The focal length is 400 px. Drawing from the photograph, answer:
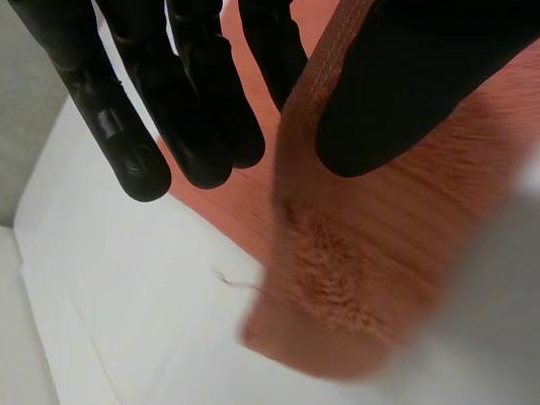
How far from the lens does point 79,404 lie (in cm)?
34.2

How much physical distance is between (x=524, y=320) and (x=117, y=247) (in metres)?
0.33

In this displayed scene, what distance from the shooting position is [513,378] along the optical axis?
0.15m

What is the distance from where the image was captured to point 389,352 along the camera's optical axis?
180 mm

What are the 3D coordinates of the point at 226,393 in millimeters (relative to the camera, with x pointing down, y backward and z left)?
(115, -240, 26)

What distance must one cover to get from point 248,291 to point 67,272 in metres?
0.29

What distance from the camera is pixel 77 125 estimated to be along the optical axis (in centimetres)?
57.9

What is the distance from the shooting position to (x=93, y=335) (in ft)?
1.18

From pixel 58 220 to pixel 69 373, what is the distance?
0.712 ft

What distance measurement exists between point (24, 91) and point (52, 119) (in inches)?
2.38

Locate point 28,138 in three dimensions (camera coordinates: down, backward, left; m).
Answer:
(-0.110, -0.657, 0.415)

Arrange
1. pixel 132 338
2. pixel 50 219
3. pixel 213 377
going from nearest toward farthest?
1. pixel 213 377
2. pixel 132 338
3. pixel 50 219

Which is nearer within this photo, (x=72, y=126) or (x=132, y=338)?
(x=132, y=338)

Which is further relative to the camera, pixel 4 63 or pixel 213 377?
pixel 4 63

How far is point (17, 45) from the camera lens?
596mm

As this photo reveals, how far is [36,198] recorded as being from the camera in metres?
0.61

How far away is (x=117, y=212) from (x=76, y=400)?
0.17 m

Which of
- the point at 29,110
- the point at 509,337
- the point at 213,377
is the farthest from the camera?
the point at 29,110

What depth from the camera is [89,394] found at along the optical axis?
0.34 metres

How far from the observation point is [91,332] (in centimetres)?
36.4

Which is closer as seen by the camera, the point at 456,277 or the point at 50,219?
the point at 456,277

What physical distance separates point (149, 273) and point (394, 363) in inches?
8.54

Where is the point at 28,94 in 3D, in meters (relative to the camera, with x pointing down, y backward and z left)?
(-0.178, -0.632, 0.400)
